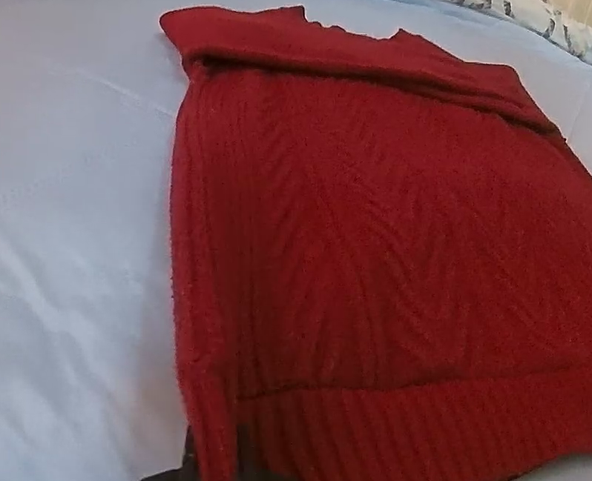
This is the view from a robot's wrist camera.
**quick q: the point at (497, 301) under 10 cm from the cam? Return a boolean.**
False

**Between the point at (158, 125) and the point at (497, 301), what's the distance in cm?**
24.2 cm.

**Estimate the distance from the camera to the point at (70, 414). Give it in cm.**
14.8 cm.

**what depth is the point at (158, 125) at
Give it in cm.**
30.2 cm.

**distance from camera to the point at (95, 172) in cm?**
25.1 cm.

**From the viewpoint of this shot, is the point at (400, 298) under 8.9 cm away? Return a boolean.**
False

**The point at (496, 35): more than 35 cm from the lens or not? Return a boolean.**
True

